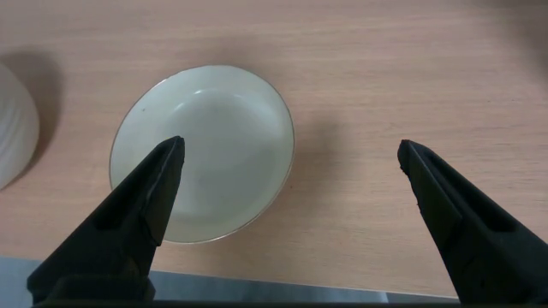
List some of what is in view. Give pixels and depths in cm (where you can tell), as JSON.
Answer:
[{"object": "plate", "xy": [227, 154], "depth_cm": 21.2}, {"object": "bowl", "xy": [13, 120]}]

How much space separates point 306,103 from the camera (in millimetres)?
220

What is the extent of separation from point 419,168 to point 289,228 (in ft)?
0.33

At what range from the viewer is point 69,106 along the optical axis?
25.2 centimetres

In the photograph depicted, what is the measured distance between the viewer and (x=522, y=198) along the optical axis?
0.574ft

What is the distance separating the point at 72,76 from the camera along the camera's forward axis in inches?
10.47

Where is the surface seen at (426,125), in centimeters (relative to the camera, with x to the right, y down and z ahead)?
(11.0, -2.0, 20.1)

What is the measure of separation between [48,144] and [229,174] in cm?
16.6

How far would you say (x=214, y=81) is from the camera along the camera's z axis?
23.0 cm

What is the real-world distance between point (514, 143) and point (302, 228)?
0.502 feet

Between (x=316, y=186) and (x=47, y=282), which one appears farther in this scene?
(x=316, y=186)

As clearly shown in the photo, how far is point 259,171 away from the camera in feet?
0.66

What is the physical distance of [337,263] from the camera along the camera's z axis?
17.5cm

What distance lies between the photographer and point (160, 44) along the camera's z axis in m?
0.27

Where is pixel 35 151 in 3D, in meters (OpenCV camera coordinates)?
(-0.203, -0.001, 0.238)

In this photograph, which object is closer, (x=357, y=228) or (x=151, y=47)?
(x=357, y=228)

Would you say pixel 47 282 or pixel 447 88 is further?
pixel 447 88

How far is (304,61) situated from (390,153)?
10.3 centimetres
